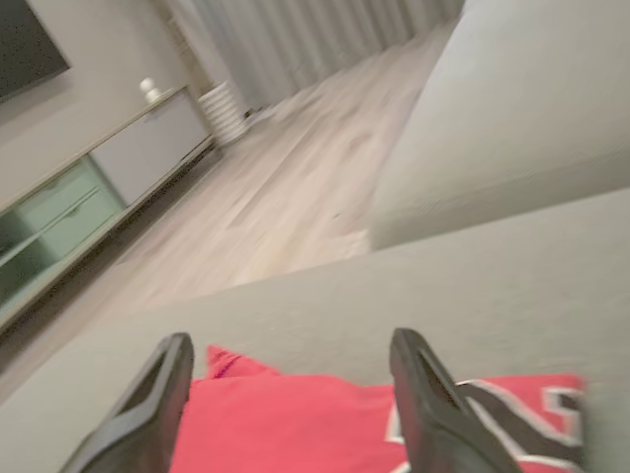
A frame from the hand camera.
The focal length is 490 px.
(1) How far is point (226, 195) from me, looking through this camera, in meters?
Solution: 2.362 m from the camera.
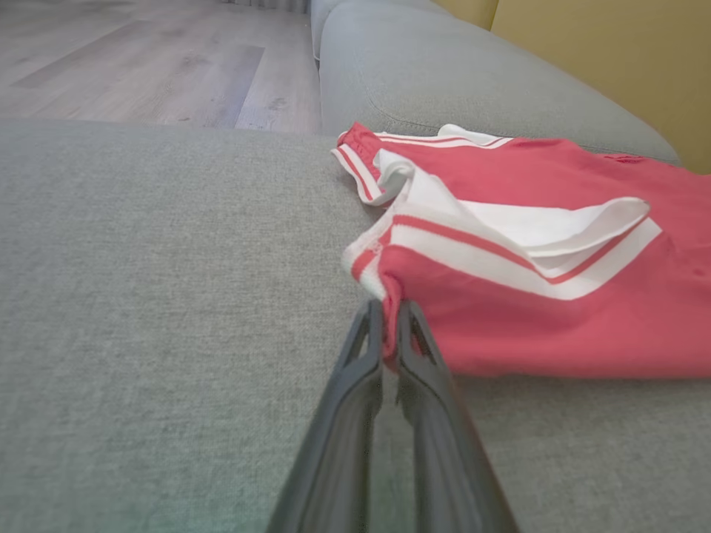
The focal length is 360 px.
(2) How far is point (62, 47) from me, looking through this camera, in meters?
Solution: 1.527 m from the camera.
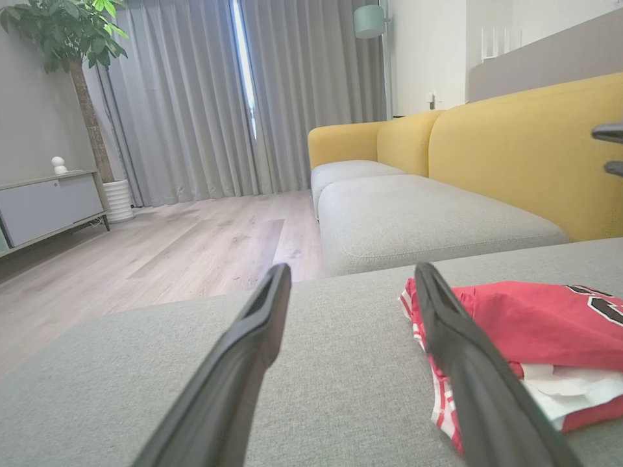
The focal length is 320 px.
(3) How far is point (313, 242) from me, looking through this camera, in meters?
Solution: 1.823 m from the camera.
